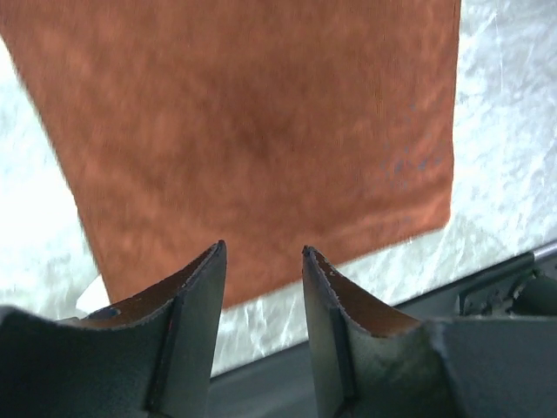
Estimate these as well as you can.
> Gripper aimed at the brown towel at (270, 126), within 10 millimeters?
Nope
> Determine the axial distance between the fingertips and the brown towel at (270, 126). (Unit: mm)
Approximately 117 millimeters.
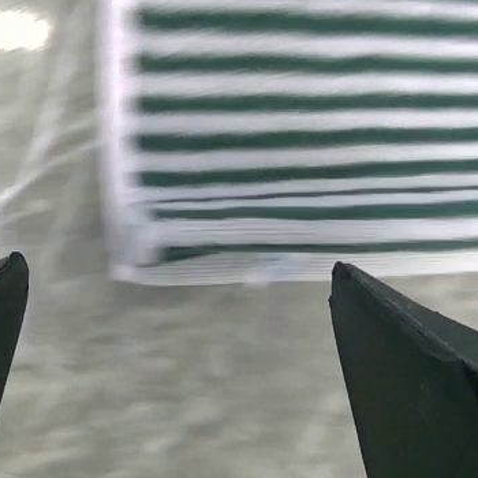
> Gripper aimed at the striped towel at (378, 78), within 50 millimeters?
Nope
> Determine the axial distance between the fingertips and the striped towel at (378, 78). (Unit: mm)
Approximately 137 millimeters.
